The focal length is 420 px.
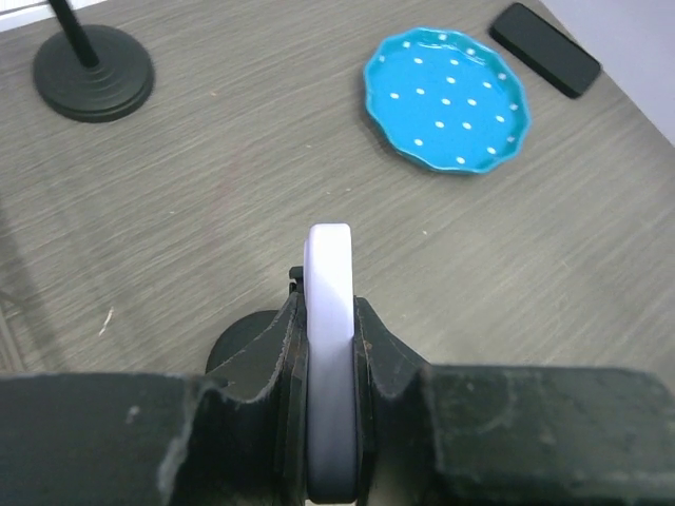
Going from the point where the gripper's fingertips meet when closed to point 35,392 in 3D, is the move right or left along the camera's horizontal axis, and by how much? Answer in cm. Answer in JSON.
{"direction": "left", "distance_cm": 2.1}

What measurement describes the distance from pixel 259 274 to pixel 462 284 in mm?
201

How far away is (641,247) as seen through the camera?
1.552 ft

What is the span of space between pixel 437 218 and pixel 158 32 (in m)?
0.369

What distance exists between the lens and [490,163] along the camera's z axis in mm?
452

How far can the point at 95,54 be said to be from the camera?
0.399 meters

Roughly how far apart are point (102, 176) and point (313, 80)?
245 mm

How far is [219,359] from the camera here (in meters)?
0.344

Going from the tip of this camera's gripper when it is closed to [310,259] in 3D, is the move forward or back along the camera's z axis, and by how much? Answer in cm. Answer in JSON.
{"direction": "back", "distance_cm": 3.9}

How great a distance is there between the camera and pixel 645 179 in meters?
0.508

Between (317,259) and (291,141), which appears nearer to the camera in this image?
(317,259)

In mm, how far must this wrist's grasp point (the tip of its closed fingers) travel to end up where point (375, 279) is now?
258

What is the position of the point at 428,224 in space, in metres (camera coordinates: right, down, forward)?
(0.094, -0.033, 0.434)

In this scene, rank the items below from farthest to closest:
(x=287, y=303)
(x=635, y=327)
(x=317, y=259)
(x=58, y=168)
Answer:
(x=635, y=327)
(x=58, y=168)
(x=287, y=303)
(x=317, y=259)

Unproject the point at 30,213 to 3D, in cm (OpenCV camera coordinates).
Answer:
(-27.7, -3.7, 36.7)

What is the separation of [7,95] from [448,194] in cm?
45.4

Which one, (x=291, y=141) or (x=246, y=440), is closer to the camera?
(x=246, y=440)

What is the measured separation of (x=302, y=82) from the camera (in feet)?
1.525

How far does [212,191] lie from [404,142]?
0.209 m

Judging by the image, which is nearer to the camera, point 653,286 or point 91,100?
point 91,100

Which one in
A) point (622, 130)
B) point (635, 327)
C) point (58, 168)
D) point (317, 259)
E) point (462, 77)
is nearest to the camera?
point (317, 259)

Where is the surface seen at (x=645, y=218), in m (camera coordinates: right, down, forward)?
(0.367, -0.043, 0.488)

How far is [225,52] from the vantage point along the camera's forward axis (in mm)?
460

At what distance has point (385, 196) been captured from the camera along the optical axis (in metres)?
0.436

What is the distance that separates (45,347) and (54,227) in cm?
10.7

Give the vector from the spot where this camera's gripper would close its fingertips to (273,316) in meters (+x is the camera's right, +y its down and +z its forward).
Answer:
(-0.054, 0.037, 0.219)

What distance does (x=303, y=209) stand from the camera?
0.415m
